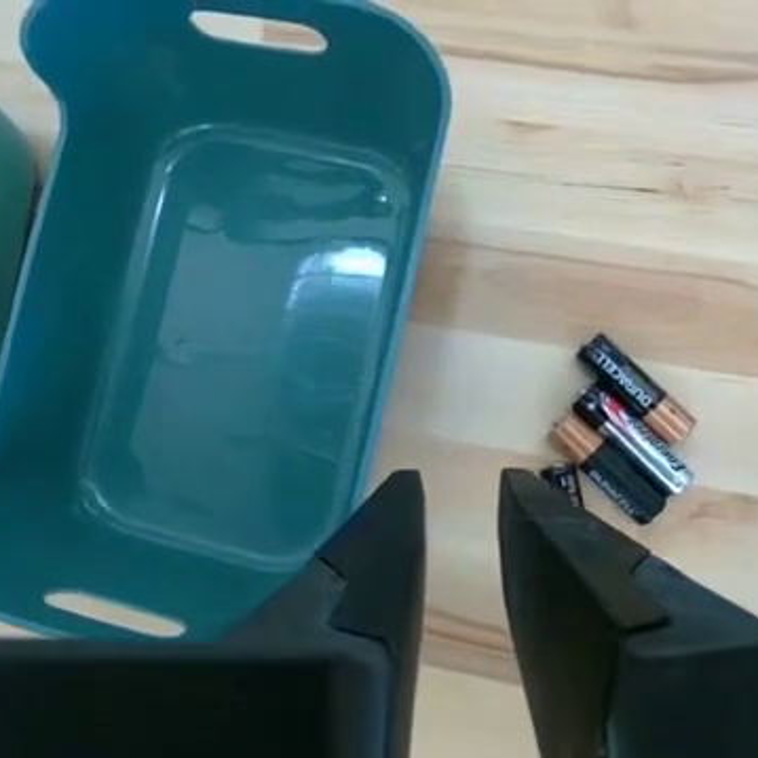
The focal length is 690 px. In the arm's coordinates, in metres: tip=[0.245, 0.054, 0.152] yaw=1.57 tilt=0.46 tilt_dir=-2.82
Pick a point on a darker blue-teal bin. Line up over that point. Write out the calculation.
Darker blue-teal bin: at (159, 484)
Spot straight below the gripper: (478, 464)
Error right in the image ≈ -0.128 m
Error up in the image ≈ -0.009 m
Image right, in the arm's axes = (cos(yaw), sin(yaw)) = (cos(1.57), sin(1.57)) = (0.001, 1.000)
Image up, in the arm's axes = (-sin(yaw), cos(yaw)) = (-1.000, 0.001)
Move = error right × image right + error up × image up = -0.128 × (0.001, 1.000) + (-0.009) × (-1.000, 0.001) = (0.009, -0.128) m
Goal = tip + move = (0.245, 0.054) + (0.009, -0.128) = (0.254, -0.074) m
Length of the move = √(0.009² + (-0.128)²) = 0.128 m
Lined up before the move (within 0.02 m)? 0.128 ≥ 0.02, so no
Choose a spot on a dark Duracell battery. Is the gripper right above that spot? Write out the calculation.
Dark Duracell battery: at (600, 410)
Spot straight below the gripper: (478, 464)
Error right in the image ≈ 0.045 m
Error up in the image ≈ 0.021 m
Image right, in the arm's axes = (cos(yaw), sin(yaw)) = (cos(1.57), sin(1.57)) = (0.001, 1.000)
Image up, in the arm's axes = (-sin(yaw), cos(yaw)) = (-1.000, 0.001)
Move = error right × image right + error up × image up = 0.045 × (0.001, 1.000) + 0.021 × (-1.000, 0.001) = (-0.021, 0.045) m
Goal = tip + move = (0.245, 0.054) + (-0.021, 0.045) = (0.224, 0.099) m
Length of the move = √((-0.021)² + 0.045²) = 0.050 m
Lined up (within 0.02 m)? 0.050 ≥ 0.02, so no
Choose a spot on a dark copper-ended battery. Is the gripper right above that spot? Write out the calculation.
Dark copper-ended battery: at (619, 372)
Spot straight below the gripper: (478, 464)
Error right in the image ≈ 0.052 m
Error up in the image ≈ 0.035 m
Image right, in the arm's axes = (cos(yaw), sin(yaw)) = (cos(1.57), sin(1.57)) = (0.001, 1.000)
Image up, in the arm's axes = (-sin(yaw), cos(yaw)) = (-1.000, 0.001)
Move = error right × image right + error up × image up = 0.052 × (0.001, 1.000) + 0.035 × (-1.000, 0.001) = (-0.035, 0.052) m
Goal = tip + move = (0.245, 0.054) + (-0.035, 0.052) = (0.210, 0.106) m
Length of the move = √((-0.035)² + 0.052²) = 0.063 m
Lined up (within 0.02 m)? 0.063 ≥ 0.02, so no
